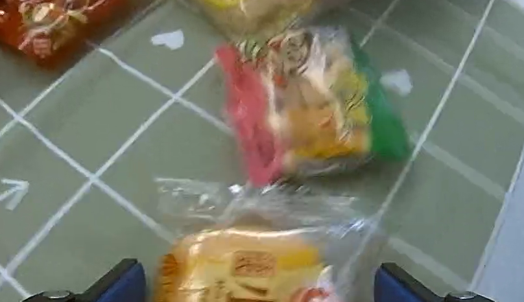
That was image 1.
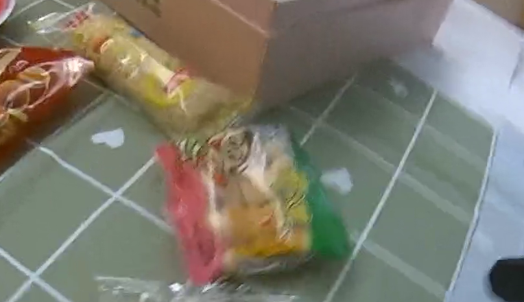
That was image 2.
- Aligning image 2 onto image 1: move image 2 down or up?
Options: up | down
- up
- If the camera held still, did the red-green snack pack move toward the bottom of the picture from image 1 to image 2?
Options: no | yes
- yes
